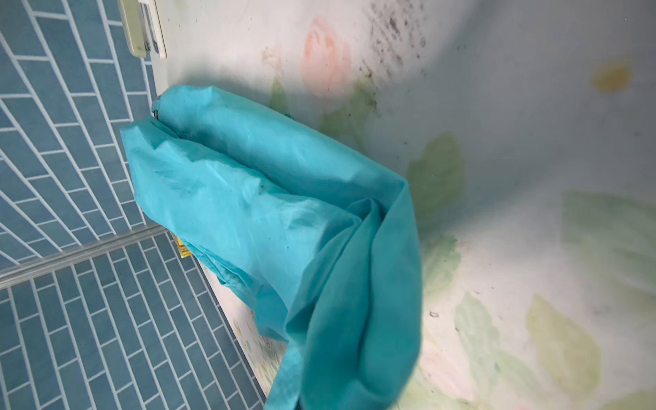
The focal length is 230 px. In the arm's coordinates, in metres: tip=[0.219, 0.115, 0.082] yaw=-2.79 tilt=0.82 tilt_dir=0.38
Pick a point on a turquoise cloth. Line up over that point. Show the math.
Turquoise cloth: at (290, 214)
Going straight down, the gripper lands at: (418, 261)
Error right in the image ≈ -0.072 m
Error up in the image ≈ 0.016 m
Image right, in the arm's axes = (cos(yaw), sin(yaw)) = (cos(-2.79), sin(-2.79)) = (-0.939, -0.344)
Image up, in the arm's axes = (-sin(yaw), cos(yaw)) = (0.344, -0.939)
Move = error right * image right + error up * image up = -0.072 * (-0.939, -0.344) + 0.016 * (0.344, -0.939) = (0.073, 0.010) m
New position = tip + move = (0.219, 0.115) + (0.073, 0.010) = (0.292, 0.125) m
Length of the move = sqrt(0.073^2 + 0.010^2) = 0.074 m
Lined up before the move (within 0.02 m)? 0.074 >= 0.02, so no
